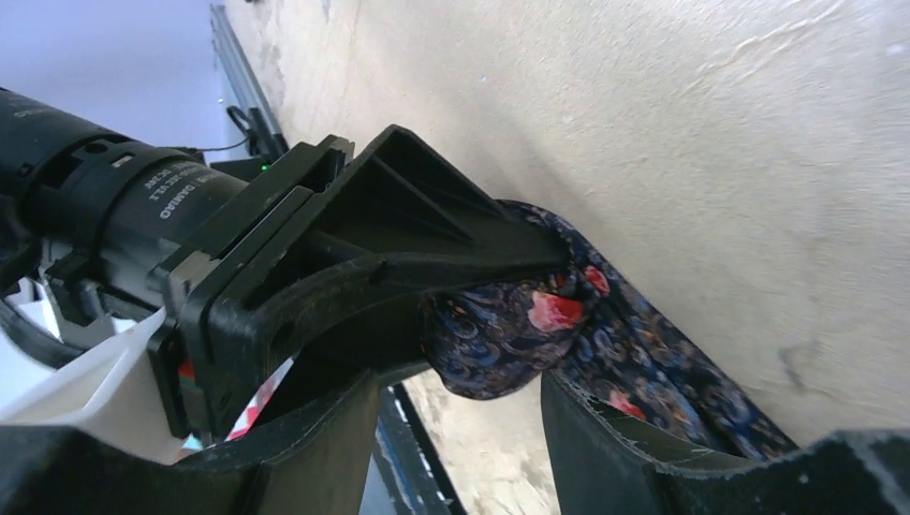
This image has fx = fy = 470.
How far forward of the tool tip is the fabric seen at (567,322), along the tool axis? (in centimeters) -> 2.0
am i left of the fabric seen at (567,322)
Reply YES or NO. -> YES
